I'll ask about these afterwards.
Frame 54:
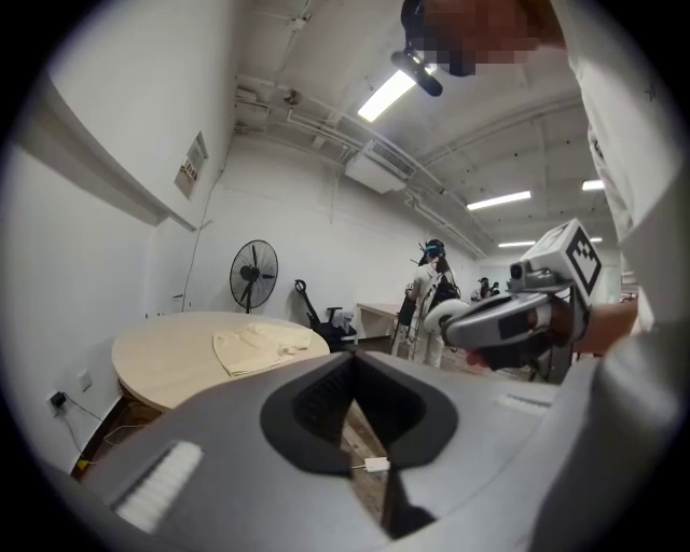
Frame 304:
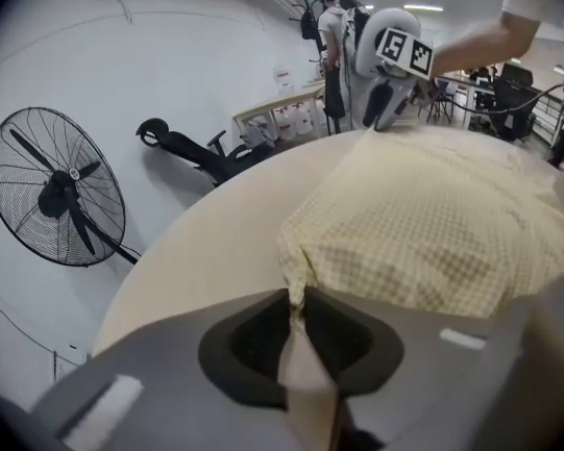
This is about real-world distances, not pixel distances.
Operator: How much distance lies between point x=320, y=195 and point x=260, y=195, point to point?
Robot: That's roughly 0.09 meters.
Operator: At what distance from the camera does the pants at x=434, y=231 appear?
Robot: Close to 0.11 meters.
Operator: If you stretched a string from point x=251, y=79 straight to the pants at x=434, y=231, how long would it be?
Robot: Around 2.72 meters.
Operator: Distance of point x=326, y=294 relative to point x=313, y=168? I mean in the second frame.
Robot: ~0.19 meters
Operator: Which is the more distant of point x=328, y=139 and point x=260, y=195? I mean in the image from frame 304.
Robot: Point x=328, y=139 is more distant.
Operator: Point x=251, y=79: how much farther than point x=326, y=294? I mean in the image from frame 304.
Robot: Estimated 1.63 meters.
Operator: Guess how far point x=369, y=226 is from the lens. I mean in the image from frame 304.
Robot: Around 0.13 meters.
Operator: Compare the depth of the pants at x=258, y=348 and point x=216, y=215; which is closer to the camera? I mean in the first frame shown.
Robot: The pants at x=258, y=348 are nearer.
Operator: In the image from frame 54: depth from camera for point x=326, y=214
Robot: The depth is 2.50 meters.
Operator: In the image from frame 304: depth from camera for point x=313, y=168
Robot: Approximately 0.23 meters.
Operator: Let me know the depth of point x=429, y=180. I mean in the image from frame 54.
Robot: About 2.93 meters from the camera.
